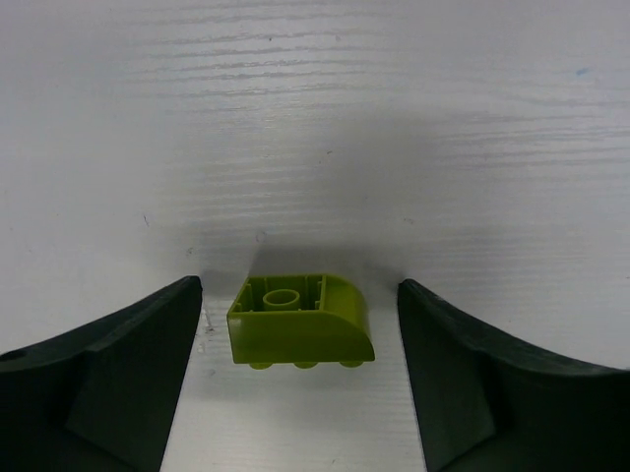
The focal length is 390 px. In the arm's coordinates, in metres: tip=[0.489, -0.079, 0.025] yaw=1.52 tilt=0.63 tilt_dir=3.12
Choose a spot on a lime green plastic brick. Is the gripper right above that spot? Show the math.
Lime green plastic brick: pixel (300, 320)
Spot straight below the gripper: (296, 286)
Offset right in the picture: about 0.003 m
Offset up in the picture: about -0.001 m
Picture right, in the arm's axes = (cos(yaw), sin(yaw)) = (cos(1.52), sin(1.52)) = (0.051, 0.999)
Picture up, in the arm's axes = (-sin(yaw), cos(yaw)) = (-0.999, 0.051)
Move = offset right * picture right + offset up * picture up = 0.003 * (0.051, 0.999) + (-0.001) * (-0.999, 0.051) = (0.001, 0.003) m
New position = tip + move = (0.489, -0.079) + (0.001, 0.003) = (0.490, -0.076) m
Length of the move = sqrt(0.001^2 + 0.003^2) = 0.003 m
Lined up (within 0.02 m)? 0.003 < 0.02, so yes
